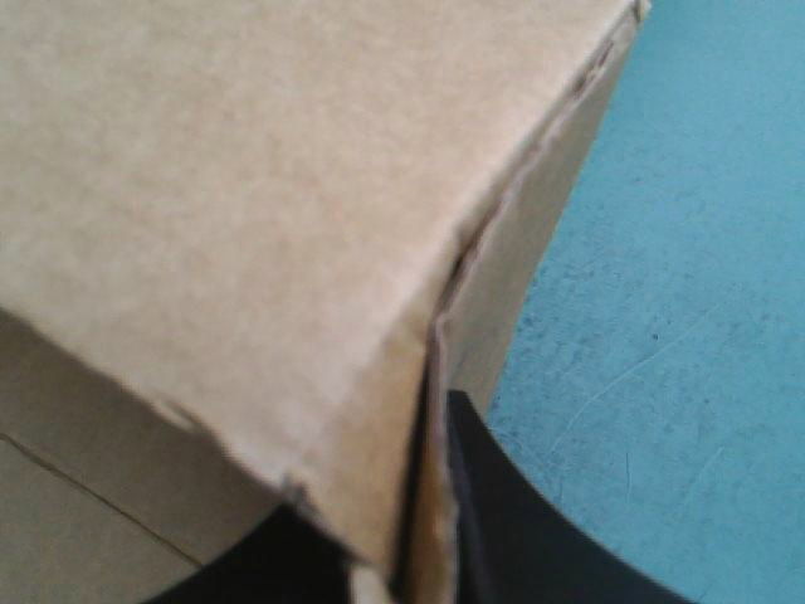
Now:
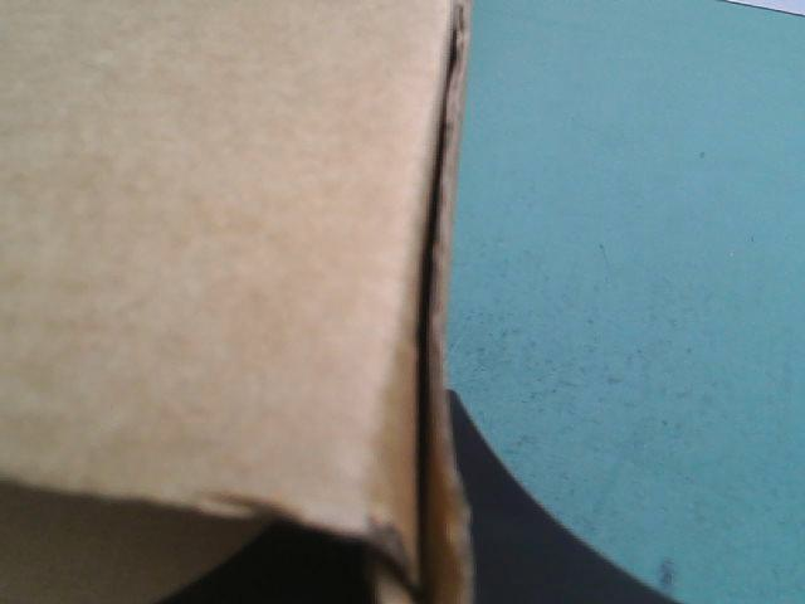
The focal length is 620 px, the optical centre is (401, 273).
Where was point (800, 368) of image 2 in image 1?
out of view
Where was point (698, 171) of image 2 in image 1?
out of view
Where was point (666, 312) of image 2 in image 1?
out of view
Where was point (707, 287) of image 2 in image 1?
out of view
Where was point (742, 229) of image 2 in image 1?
out of view
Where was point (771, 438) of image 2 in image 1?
out of view
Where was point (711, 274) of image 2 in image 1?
out of view
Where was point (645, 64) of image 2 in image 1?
out of view
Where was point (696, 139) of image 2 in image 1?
out of view
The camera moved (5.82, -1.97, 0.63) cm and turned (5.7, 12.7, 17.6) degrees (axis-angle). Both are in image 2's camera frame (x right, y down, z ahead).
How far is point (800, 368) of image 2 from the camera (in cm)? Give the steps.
Same point in image 1: out of view, so can't triangulate
Depth by eye ≈ 28.1 cm
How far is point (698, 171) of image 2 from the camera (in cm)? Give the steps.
Same point in image 1: out of view, so can't triangulate
Depth by eye ≈ 33.8 cm
